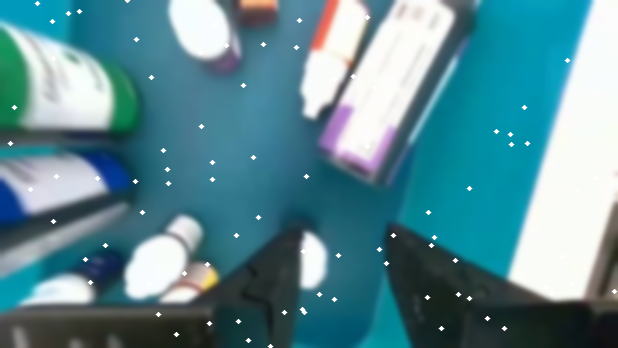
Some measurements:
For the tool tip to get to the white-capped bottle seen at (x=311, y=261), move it 1.0 cm to the left, 1.9 cm down and 0.9 cm forward.
